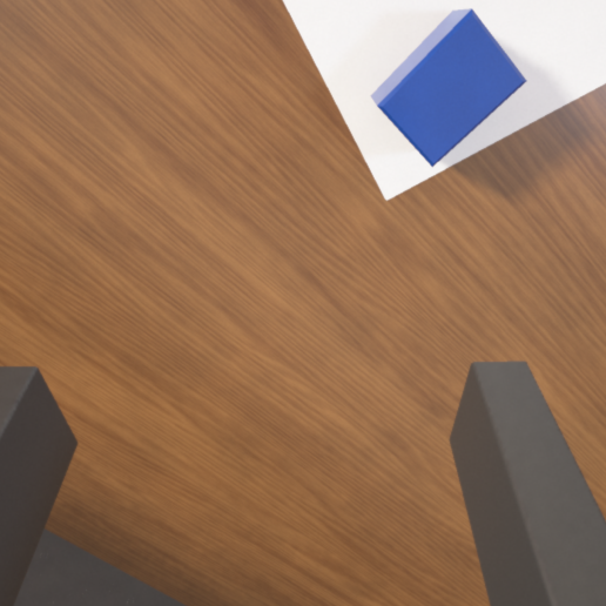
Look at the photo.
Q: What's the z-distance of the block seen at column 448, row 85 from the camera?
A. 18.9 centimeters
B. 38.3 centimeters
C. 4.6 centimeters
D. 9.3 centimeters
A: A
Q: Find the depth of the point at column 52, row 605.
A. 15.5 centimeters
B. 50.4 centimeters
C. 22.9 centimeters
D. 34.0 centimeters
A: D
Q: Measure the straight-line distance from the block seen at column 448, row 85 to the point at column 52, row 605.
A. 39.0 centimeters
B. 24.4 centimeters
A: A
